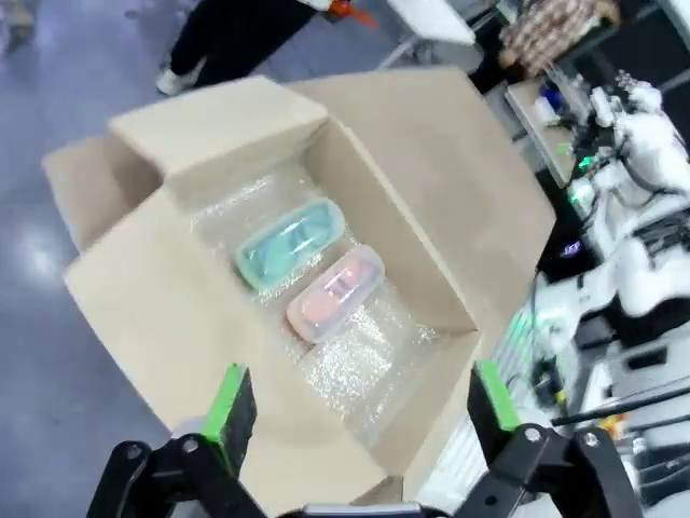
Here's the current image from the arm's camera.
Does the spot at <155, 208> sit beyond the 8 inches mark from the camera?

yep

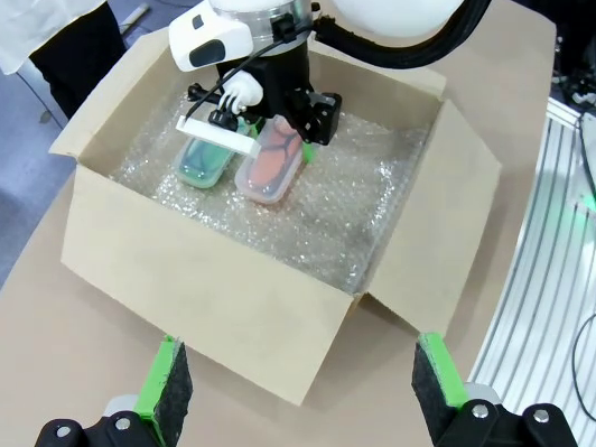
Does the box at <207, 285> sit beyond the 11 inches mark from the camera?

yep

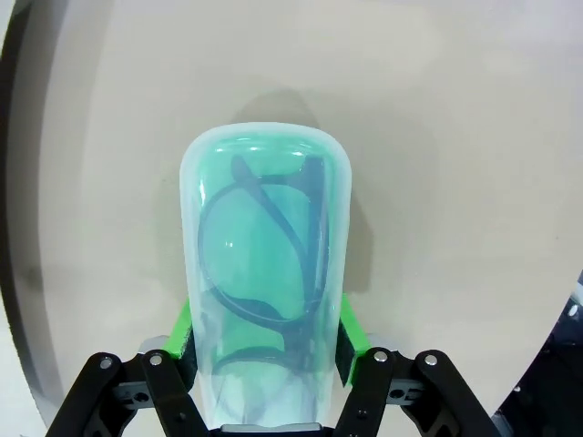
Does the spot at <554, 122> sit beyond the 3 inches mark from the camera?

yep

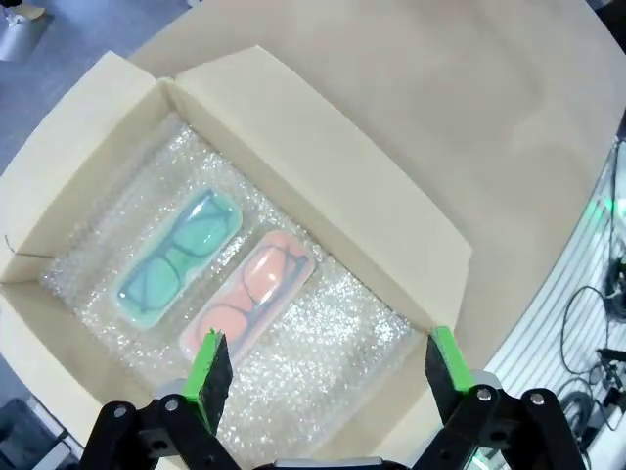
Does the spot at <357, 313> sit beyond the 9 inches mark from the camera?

yep

